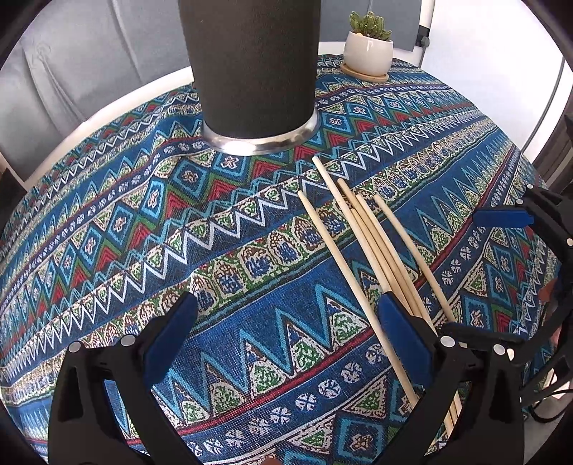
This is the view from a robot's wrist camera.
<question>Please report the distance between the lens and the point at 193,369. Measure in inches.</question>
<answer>approx. 3.7 inches</answer>
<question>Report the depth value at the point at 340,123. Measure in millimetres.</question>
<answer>approx. 195 millimetres</answer>
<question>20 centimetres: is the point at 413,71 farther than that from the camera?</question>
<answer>yep</answer>
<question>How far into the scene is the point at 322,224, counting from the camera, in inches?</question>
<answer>approx. 5.4 inches</answer>
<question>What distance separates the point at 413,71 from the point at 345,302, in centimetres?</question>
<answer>approx. 53.3 centimetres</answer>
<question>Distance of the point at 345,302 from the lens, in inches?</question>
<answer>approx. 4.5 inches</answer>
